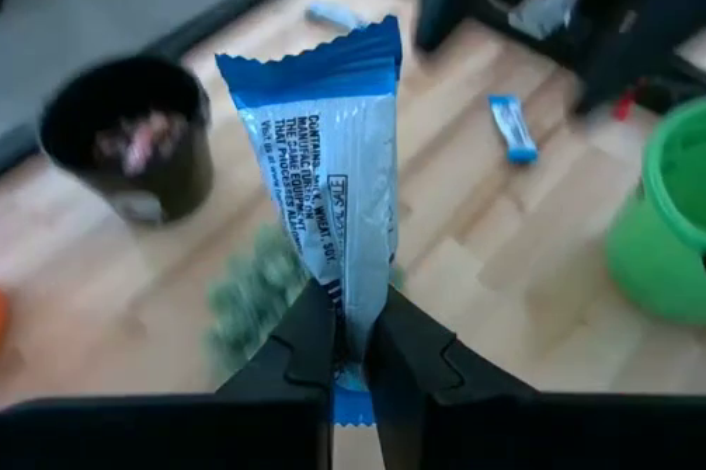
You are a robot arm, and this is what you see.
width of the black bucket at (x=134, y=86): 15.9 cm
the black bucket at (x=134, y=86) distance from lens: 45.3 cm
